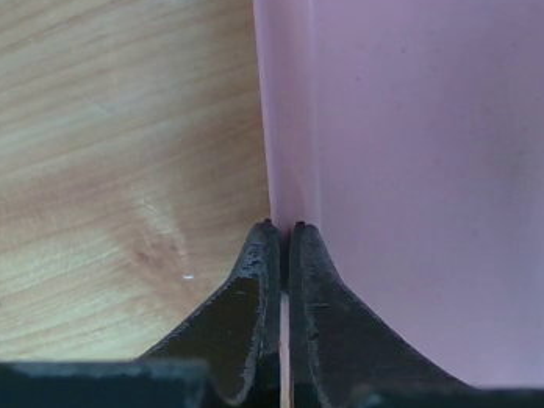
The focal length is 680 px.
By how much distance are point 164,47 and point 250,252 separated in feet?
0.15

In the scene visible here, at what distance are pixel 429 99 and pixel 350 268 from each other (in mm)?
44

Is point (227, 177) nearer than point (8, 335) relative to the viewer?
Yes

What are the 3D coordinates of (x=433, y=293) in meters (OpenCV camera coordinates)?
(0.038, 0.021, 0.160)

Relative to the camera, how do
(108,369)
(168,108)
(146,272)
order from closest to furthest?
(108,369), (168,108), (146,272)

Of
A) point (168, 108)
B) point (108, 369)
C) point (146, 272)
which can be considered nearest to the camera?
point (108, 369)

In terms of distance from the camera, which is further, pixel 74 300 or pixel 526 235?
pixel 74 300

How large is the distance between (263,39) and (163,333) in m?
0.08

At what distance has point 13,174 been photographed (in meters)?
0.16

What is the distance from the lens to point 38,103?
0.15 m

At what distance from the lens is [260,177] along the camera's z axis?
0.15 m

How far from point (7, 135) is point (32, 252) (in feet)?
0.10

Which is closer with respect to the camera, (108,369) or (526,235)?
(108,369)

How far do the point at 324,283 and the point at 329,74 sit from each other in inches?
1.92

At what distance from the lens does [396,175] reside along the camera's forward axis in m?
0.15

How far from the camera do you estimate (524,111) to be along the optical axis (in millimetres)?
137

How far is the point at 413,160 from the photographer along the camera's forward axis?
0.14 metres

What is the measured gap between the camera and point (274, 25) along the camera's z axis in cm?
13.3

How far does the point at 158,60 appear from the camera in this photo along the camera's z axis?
14.0 cm

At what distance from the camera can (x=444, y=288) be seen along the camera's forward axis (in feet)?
0.52

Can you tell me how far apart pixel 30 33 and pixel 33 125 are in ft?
0.07

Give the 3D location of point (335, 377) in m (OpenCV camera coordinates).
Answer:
(0.007, 0.019, 0.074)

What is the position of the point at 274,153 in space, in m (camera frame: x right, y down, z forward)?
(0.001, -0.011, 0.147)
